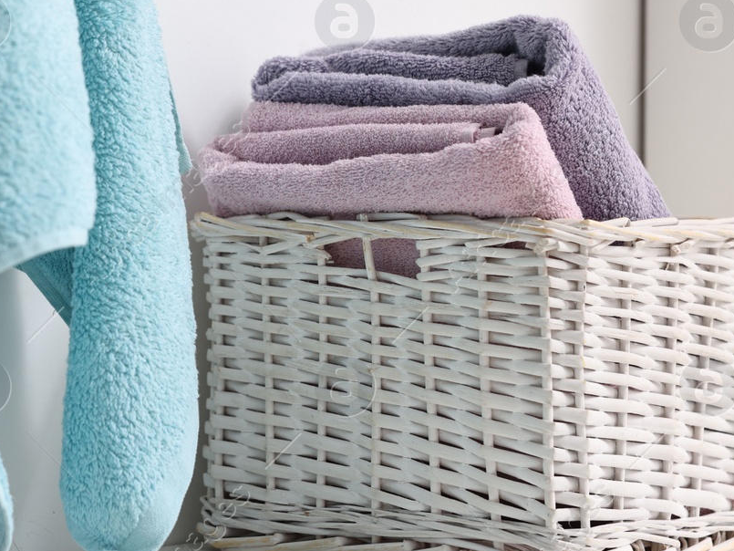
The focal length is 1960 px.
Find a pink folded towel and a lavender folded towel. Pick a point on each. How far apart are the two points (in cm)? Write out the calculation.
Pink folded towel: at (388, 163), depth: about 106.0 cm
Lavender folded towel: at (473, 83), depth: about 110.1 cm
Gap across the image: about 7.0 cm
Depth gap = 110.1 - 106.0 = 4.1 cm
Total distance = sqrt(gap across the image^2 + depth gap^2) = sqrt(7.0^2 + 4.1^2) = 8.1 cm
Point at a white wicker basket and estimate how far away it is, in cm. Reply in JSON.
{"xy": [513, 394], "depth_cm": 103.2}
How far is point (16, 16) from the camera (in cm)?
90.5
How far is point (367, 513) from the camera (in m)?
1.094
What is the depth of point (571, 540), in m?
1.031
